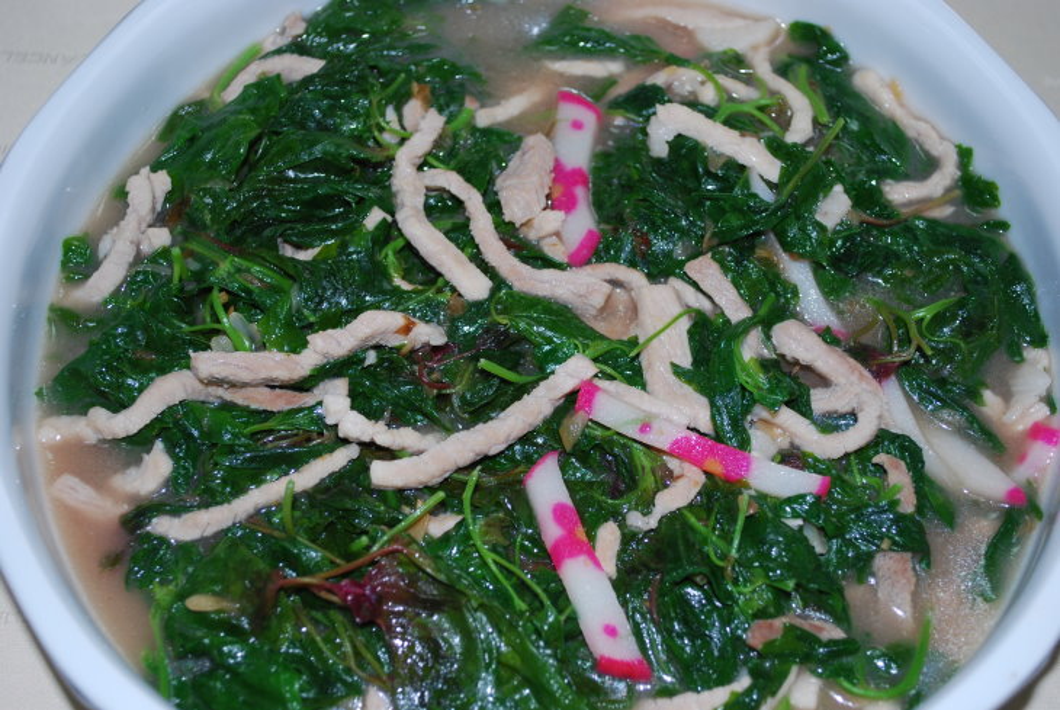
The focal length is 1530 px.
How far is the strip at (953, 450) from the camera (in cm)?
37.0
